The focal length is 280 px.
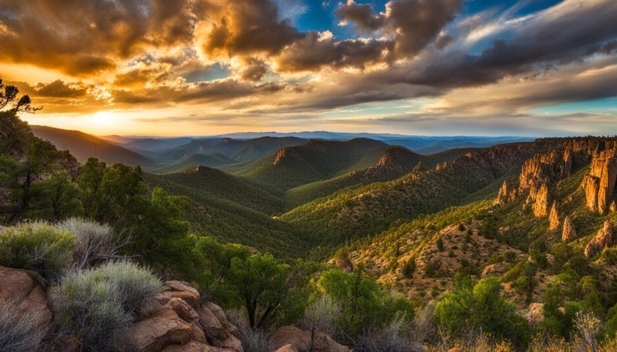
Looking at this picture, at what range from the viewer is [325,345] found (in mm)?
12658

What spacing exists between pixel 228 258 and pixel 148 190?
974 centimetres

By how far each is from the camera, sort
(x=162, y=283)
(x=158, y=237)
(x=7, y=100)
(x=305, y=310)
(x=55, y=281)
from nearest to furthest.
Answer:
(x=55, y=281) → (x=162, y=283) → (x=305, y=310) → (x=158, y=237) → (x=7, y=100)

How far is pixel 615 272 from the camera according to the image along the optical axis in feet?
151

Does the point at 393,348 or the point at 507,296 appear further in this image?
the point at 507,296

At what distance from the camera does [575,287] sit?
36.7 meters

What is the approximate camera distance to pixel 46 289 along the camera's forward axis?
9.16m

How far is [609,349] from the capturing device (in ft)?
37.3

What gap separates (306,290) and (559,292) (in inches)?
1043

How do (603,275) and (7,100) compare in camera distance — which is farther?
(603,275)

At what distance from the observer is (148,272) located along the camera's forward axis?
11.7 meters

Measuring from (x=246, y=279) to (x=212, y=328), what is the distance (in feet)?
21.9

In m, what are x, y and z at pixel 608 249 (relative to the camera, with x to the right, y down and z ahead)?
(56.46, 13.87, 54.78)

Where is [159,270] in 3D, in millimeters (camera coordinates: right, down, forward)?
(-10964, 6950, 20150)

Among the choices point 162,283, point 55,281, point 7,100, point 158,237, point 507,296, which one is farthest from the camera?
point 507,296

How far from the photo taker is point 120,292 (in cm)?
947

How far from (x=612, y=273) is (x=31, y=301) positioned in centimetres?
6878

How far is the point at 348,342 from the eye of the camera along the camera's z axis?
15225mm

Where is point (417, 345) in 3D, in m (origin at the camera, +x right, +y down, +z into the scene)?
(5.41, 8.47, 14.15)

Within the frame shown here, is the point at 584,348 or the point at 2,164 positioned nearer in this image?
the point at 584,348

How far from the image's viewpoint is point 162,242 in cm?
1970

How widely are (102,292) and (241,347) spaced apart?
550 centimetres

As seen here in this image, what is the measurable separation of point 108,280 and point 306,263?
50.7 feet
